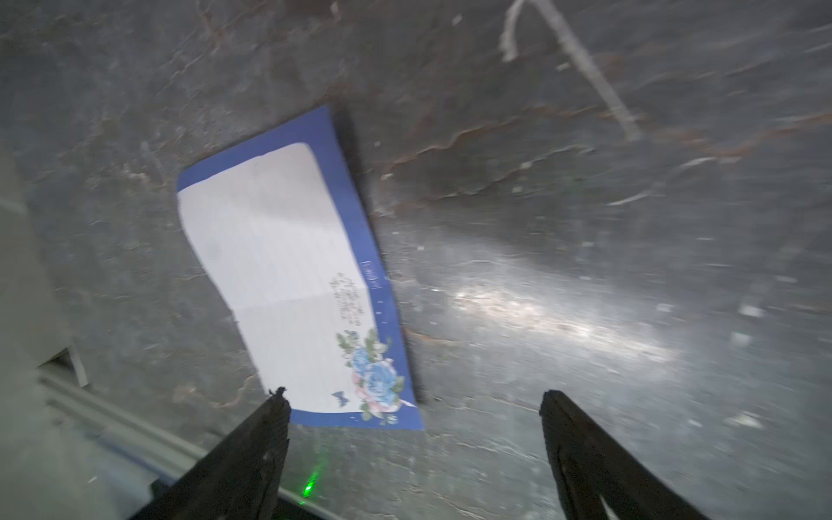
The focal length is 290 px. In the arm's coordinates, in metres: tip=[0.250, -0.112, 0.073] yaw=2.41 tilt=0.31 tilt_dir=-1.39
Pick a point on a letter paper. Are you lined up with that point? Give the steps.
Letter paper: at (279, 269)
Where the gripper would land: (443, 316)
Gap right in the picture ≈ -0.098 m
Gap up in the picture ≈ 0.017 m
Picture right, in the arm's axes = (cos(yaw), sin(yaw)) = (cos(2.41), sin(2.41)) = (-0.744, 0.668)
Picture up, in the arm's axes = (-sin(yaw), cos(yaw)) = (-0.668, -0.744)
Move = gap right · picture right + gap up · picture up = -0.098 · (-0.744, 0.668) + 0.017 · (-0.668, -0.744) = (0.062, -0.078) m
New position = tip + move = (0.250, -0.112) + (0.062, -0.078) = (0.312, -0.190) m
Distance to move = √(0.062² + (-0.078)²) = 0.100 m
Lined up (within 0.02 m)? 0.100 ≥ 0.02, so no
